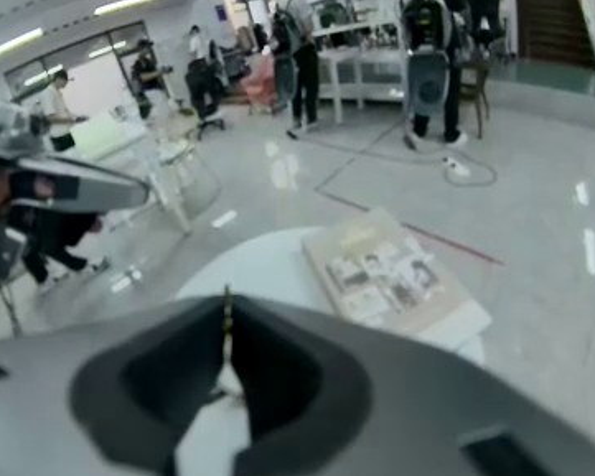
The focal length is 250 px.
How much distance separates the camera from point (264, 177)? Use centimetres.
206.0
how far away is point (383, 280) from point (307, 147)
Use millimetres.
2158
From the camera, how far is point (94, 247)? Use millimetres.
1674
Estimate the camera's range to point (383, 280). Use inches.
15.1
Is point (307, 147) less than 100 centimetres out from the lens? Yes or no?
no
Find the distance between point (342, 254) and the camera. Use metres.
0.429
